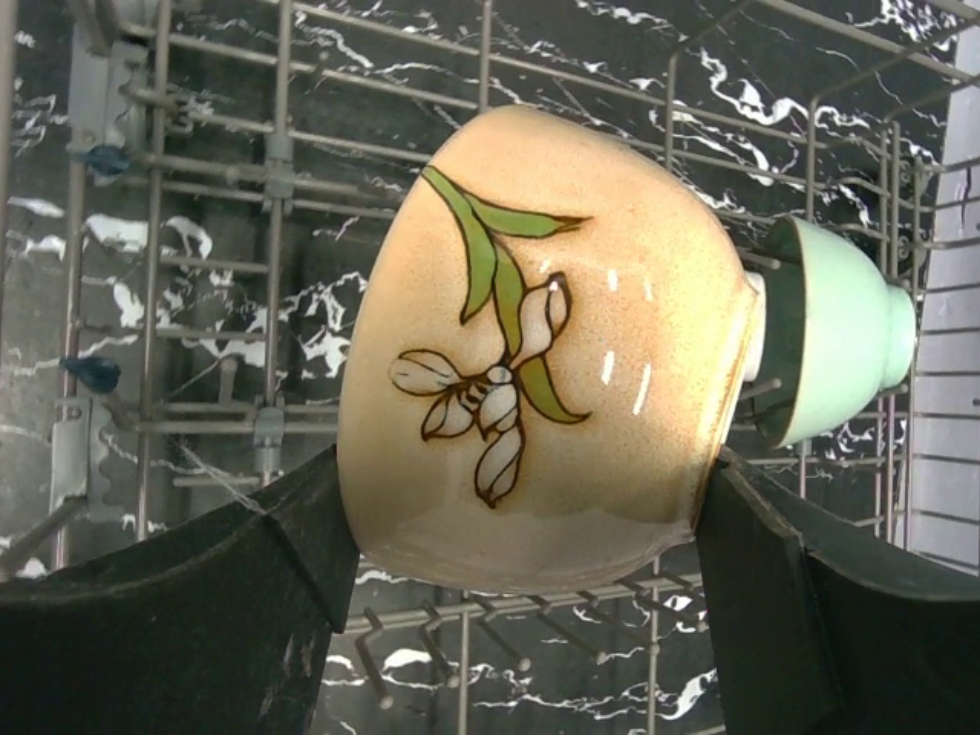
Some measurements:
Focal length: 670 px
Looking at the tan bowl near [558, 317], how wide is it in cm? Approx. 7.1 cm
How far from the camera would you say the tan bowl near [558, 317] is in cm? Approx. 11.2 cm
